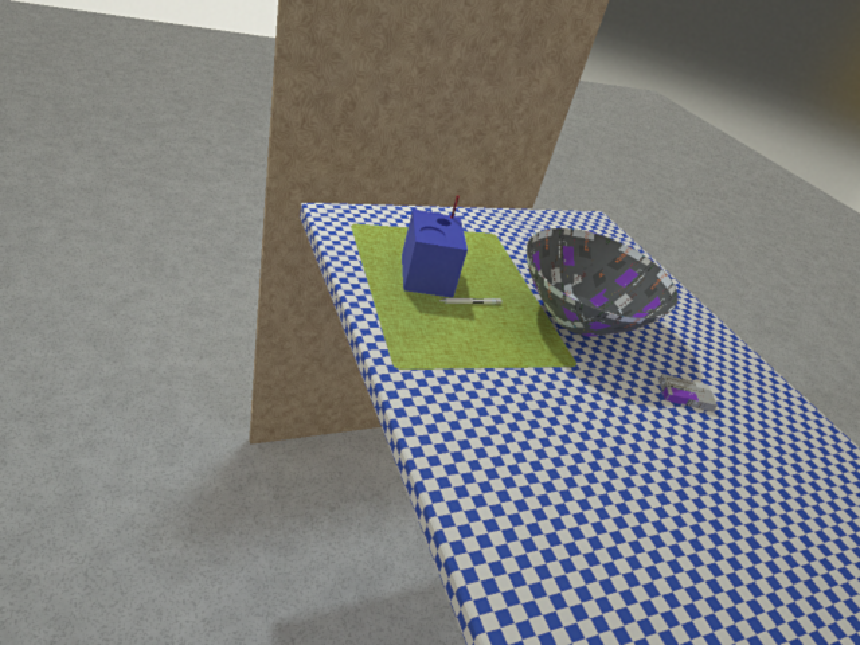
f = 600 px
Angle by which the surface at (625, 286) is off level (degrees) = 51
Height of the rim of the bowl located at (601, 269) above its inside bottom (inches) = 3
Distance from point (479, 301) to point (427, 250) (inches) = 4
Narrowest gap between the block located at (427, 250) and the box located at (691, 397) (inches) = 12
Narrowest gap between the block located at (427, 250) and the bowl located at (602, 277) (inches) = 3
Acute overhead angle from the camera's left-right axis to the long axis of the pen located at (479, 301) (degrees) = 16
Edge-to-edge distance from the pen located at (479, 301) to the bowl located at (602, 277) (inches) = 2
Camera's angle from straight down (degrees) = 54
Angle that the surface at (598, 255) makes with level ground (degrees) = 56
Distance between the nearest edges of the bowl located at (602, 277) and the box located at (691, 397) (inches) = 3
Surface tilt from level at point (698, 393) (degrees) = 1
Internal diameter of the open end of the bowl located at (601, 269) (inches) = 8
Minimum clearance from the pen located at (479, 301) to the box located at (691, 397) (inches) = 9
